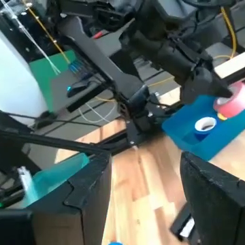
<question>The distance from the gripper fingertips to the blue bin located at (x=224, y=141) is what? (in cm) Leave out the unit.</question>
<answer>40.0</answer>
